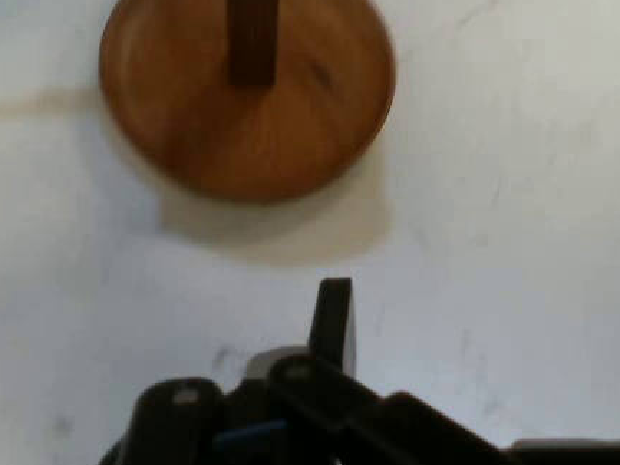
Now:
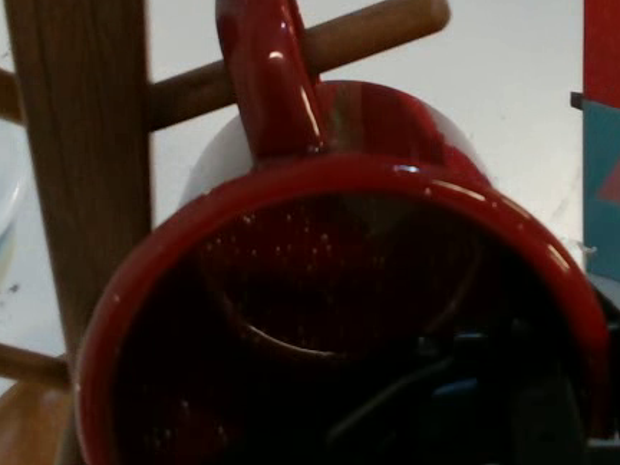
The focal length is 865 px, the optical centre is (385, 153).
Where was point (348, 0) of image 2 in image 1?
out of view
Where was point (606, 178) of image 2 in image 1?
out of view
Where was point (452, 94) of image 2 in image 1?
out of view
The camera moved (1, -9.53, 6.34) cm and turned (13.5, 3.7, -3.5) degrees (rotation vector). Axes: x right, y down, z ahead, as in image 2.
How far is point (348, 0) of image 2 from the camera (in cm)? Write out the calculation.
Same point in image 1: out of view, so can't triangulate
Depth by eye ≈ 61.9 cm
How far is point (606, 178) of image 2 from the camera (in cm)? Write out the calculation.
Same point in image 1: out of view, so can't triangulate
Depth by eye ≈ 104.5 cm
